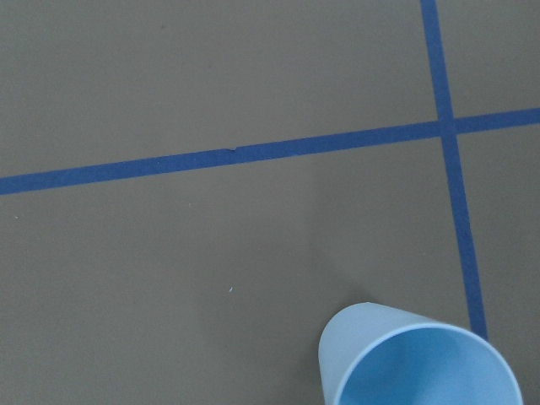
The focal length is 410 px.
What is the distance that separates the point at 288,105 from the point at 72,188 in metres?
0.13

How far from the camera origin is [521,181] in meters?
0.25

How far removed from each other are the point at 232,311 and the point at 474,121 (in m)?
0.18

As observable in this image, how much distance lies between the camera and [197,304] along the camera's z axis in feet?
0.76

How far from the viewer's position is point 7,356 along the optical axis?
224 mm

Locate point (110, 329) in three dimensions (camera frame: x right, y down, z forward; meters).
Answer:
(-0.109, 0.071, 0.229)

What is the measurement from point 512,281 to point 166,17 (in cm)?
25.6

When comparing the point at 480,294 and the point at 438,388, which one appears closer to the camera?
the point at 438,388

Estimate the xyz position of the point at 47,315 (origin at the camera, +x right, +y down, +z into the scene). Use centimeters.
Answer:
(-14.3, 6.2, 22.7)

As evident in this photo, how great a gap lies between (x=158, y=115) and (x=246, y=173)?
0.06 metres

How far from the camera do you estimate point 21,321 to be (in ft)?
0.74

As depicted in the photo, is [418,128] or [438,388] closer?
[438,388]

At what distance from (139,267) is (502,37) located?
257 millimetres

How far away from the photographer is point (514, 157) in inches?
9.86

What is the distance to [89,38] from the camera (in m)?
0.23

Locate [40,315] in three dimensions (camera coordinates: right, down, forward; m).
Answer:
(-0.147, 0.062, 0.226)

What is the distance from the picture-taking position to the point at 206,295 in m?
0.23

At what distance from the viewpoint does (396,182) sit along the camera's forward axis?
244 mm

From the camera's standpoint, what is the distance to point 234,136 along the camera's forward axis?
0.24 m

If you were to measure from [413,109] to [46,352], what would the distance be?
0.821ft
